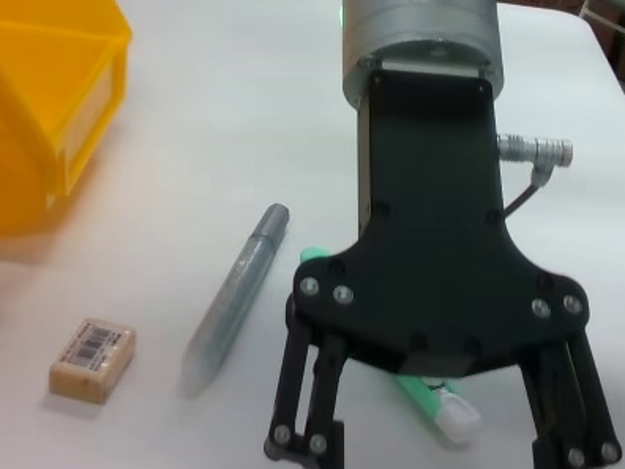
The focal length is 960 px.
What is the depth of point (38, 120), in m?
0.411
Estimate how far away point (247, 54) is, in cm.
67.6
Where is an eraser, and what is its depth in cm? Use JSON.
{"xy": [93, 357], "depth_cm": 37.3}
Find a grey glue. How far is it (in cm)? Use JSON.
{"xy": [237, 291], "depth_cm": 42.1}
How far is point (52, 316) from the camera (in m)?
0.411
